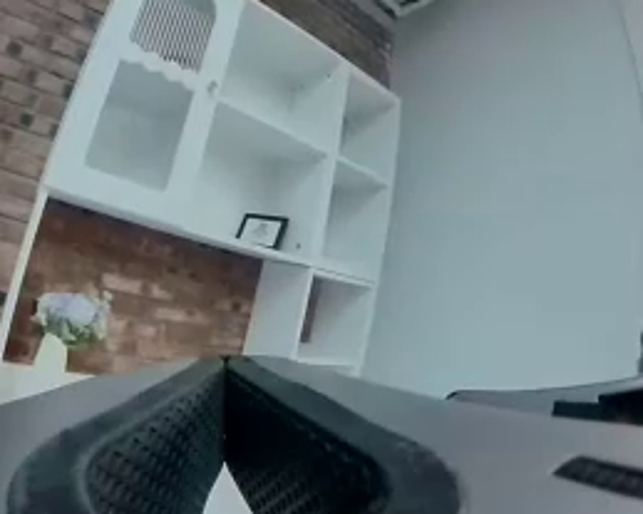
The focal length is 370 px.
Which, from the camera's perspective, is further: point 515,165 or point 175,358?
point 515,165

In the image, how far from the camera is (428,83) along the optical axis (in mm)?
1580

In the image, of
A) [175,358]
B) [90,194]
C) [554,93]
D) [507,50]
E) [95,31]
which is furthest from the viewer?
[507,50]

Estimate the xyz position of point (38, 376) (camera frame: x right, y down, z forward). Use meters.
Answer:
(-0.577, 0.289, 0.660)

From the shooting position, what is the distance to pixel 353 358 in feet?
3.96

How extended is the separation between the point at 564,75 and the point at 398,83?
0.75m

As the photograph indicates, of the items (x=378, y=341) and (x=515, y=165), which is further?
(x=378, y=341)

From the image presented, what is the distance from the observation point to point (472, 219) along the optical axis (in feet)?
4.53

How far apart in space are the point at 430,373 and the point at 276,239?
2.516ft

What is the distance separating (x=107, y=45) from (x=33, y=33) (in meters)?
0.38

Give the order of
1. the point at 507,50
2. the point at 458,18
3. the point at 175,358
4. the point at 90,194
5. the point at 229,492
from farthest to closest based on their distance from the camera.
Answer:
the point at 458,18, the point at 507,50, the point at 175,358, the point at 229,492, the point at 90,194

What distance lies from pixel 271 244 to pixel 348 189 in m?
0.40

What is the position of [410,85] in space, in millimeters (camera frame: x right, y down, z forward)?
(443, -769, 1647)

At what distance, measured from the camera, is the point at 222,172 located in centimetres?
106.1

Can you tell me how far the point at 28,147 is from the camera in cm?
71.9

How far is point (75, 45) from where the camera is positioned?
2.482 ft

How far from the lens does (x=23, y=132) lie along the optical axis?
0.70 m

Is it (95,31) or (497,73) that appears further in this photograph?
(497,73)

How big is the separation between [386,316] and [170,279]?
2.876 ft

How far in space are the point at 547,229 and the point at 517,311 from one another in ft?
0.90

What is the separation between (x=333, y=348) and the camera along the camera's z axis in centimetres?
126.7

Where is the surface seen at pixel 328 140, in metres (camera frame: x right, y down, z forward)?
(0.030, -0.335, 1.066)

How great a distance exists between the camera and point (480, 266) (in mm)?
1340
